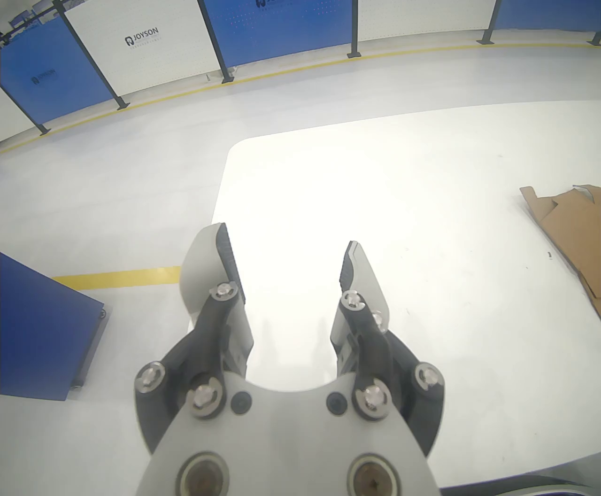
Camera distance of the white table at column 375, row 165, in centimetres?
41.6 centimetres

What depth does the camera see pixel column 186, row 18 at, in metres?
2.153 metres

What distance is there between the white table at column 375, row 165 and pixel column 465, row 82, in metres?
2.240 metres

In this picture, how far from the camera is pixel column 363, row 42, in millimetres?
2358 millimetres

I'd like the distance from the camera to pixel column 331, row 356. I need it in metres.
0.250 metres

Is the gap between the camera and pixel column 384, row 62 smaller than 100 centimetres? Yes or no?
no

